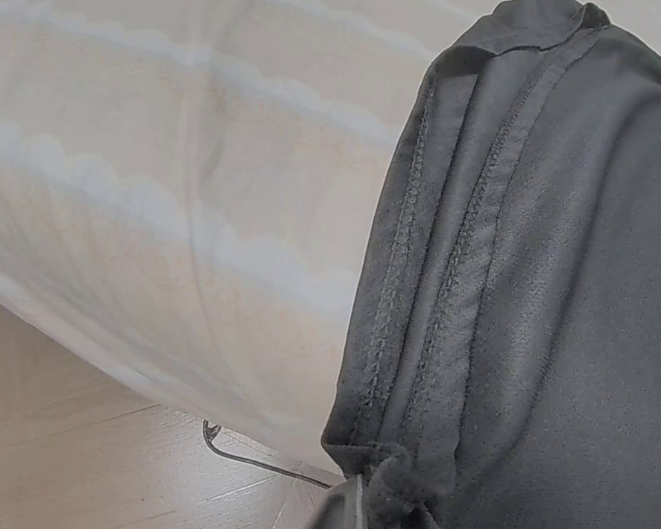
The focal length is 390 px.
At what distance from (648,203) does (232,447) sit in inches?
20.52

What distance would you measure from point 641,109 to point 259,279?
282mm

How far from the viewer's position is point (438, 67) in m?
0.168

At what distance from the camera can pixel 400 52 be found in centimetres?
19.5

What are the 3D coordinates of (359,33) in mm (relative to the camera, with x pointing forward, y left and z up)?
(197, -14, 128)

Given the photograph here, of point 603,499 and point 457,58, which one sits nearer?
point 603,499

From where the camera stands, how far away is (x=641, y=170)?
18.2 centimetres

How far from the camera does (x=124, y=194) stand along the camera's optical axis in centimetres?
13.9

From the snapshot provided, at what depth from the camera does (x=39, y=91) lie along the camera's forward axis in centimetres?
15.2

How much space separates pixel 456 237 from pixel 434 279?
20 mm

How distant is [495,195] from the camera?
147mm

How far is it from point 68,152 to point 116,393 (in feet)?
1.479

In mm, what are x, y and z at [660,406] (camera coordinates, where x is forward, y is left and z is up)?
(126, -145, -61)

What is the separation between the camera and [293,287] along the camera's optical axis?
0.438 ft

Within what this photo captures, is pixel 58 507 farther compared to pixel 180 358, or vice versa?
pixel 58 507

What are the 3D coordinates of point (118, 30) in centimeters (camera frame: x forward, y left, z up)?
(17.4, 11.2, 12.2)

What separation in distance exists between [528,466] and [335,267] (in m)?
0.100

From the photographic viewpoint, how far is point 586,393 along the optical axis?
125mm

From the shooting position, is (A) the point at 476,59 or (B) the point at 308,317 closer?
(B) the point at 308,317

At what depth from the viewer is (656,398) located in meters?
0.128

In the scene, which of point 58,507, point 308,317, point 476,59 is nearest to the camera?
point 308,317

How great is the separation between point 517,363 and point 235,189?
0.389ft

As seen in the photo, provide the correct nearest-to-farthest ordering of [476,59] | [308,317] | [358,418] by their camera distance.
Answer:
[358,418]
[308,317]
[476,59]
